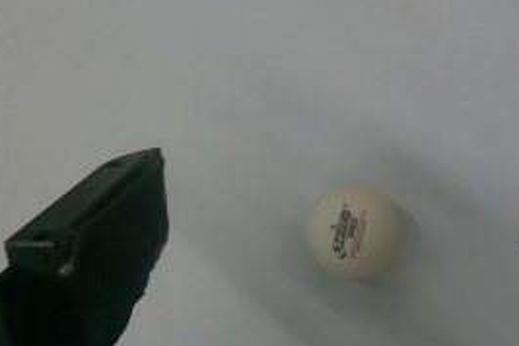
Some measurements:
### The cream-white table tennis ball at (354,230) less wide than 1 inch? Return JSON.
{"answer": false}

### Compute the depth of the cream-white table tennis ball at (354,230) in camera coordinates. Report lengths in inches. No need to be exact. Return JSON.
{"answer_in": 6}

